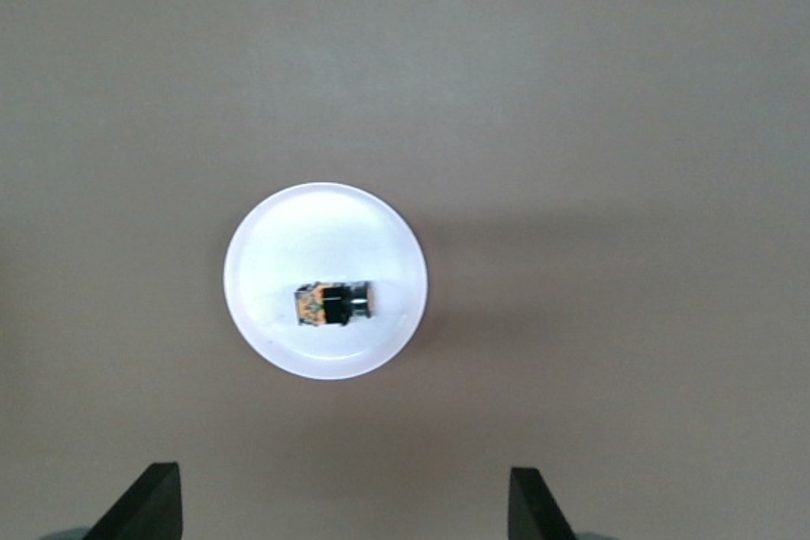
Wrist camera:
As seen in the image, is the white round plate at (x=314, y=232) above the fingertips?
yes
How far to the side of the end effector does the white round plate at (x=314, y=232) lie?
left by 5.2 centimeters
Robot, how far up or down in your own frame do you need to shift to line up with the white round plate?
up by 6.0 centimeters
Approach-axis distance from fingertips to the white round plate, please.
35.8 centimeters
